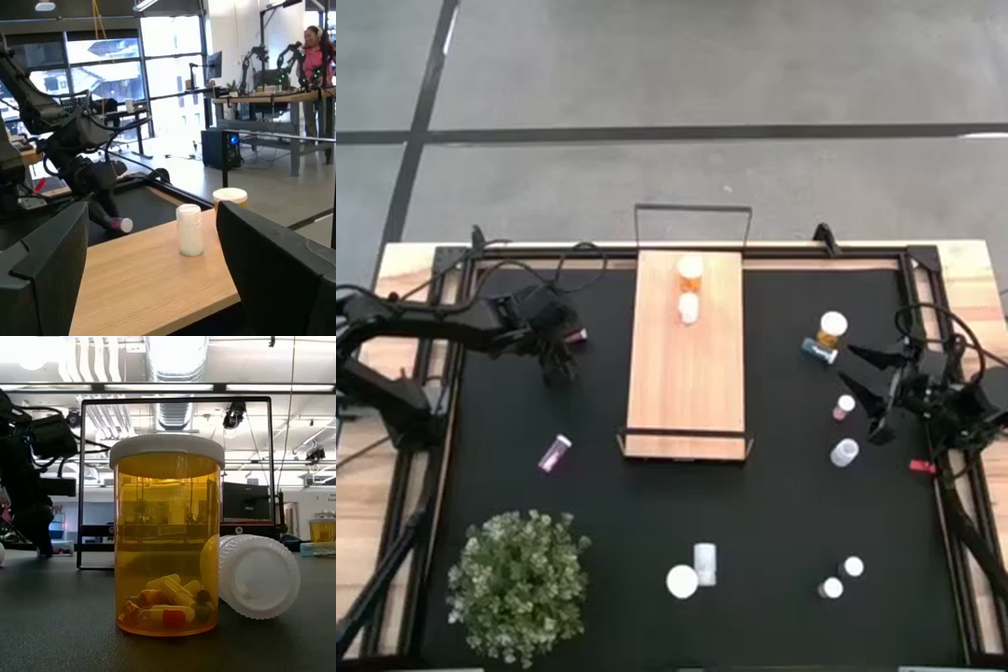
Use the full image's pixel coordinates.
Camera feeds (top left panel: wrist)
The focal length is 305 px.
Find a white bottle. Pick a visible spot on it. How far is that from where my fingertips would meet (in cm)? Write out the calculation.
Where the fingertips would meet: pixel (159, 218), depth ≈ 10.9 cm
White bottle: pixel (189, 230), depth ≈ 42.3 cm
Ahead = object depth − fingertip depth = 42.3 − 10.9 = 31.4 cm
Right of the fingertips ≈ 7.1 cm
Down from the fingertips ≈ 7.0 cm
Distance = √(ahead² + right² + down²) = √(31.4² + 7.1² + 7.0²) = 32.9 cm
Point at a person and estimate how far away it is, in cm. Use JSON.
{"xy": [315, 51], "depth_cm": 271.9}
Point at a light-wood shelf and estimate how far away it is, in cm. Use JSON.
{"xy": [151, 279], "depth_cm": 38.5}
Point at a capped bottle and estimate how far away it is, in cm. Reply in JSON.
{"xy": [125, 225], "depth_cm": 62.7}
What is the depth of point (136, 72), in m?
3.68
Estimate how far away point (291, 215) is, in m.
2.13
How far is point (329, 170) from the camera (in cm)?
290.6
